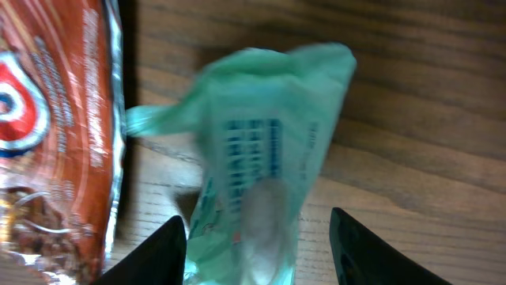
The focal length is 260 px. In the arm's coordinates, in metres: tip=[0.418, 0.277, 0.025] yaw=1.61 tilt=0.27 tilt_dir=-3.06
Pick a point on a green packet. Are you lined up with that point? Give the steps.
Green packet: at (258, 108)
Going straight down, the gripper lands at: (250, 235)
Gap right in the image ≈ 0.003 m
Gap up in the image ≈ 0.047 m
Image right, in the arm's axes = (cos(yaw), sin(yaw)) = (cos(1.61), sin(1.61)) = (-0.039, 0.999)
Image up, in the arm's axes = (-sin(yaw), cos(yaw)) = (-0.999, -0.039)
Move = gap right · image right + gap up · image up = 0.003 · (-0.039, 0.999) + 0.047 · (-0.999, -0.039) = (-0.047, 0.001) m
New position = tip + move = (0.418, 0.277) + (-0.047, 0.001) = (0.371, 0.278) m
Distance to move = √((-0.047)² + 0.001²) = 0.047 m
Lined up (within 0.02 m)? 0.047 ≥ 0.02, so no
